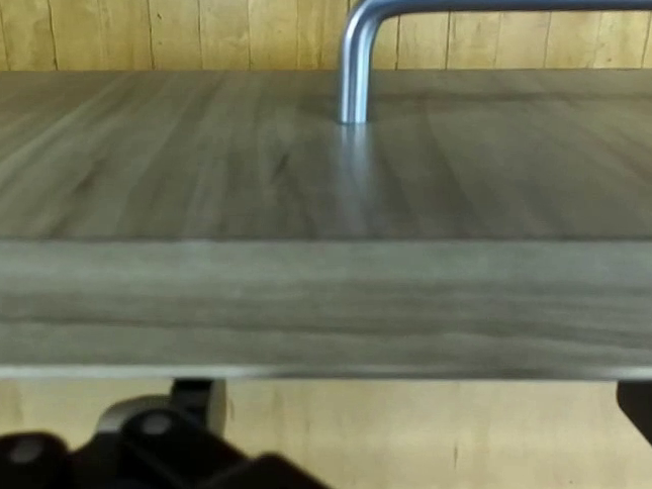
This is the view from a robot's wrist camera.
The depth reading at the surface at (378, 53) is 86cm.
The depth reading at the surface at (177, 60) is 88cm.
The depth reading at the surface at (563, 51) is 86cm.
